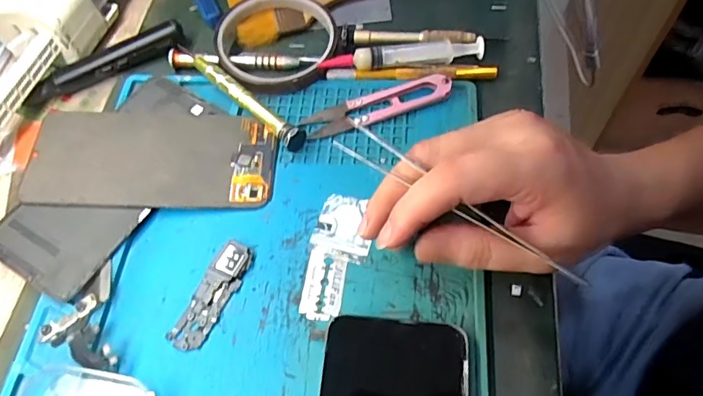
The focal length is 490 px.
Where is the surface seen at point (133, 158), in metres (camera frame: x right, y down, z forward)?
(-0.137, -0.024, 0.311)

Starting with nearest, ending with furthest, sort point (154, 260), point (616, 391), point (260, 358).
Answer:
point (260, 358), point (154, 260), point (616, 391)

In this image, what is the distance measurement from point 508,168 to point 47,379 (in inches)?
9.94

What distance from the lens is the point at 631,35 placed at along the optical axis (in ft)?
3.28

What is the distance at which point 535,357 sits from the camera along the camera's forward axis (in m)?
0.24

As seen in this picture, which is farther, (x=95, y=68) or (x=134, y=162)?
(x=95, y=68)

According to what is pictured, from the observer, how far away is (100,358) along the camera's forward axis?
253mm

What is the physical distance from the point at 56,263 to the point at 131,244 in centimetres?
4.1

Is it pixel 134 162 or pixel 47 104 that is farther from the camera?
pixel 47 104

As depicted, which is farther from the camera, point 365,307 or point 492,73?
point 492,73

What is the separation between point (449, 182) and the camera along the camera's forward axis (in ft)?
0.70

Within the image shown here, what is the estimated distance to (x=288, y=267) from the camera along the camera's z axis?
27.9 cm

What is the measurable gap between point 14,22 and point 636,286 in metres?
0.57

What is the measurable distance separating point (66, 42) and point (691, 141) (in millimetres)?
425

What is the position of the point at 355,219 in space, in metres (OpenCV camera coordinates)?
(0.003, 0.013, 0.290)

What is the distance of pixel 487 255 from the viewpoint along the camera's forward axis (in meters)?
0.23

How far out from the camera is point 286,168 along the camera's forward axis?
0.31 meters

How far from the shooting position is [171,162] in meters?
0.31

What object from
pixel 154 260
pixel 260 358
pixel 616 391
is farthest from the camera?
pixel 616 391

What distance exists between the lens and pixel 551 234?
228 mm

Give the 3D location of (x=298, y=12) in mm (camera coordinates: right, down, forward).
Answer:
(-40, -139, 377)

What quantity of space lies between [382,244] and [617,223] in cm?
12.3

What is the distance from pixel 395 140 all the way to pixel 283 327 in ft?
0.45
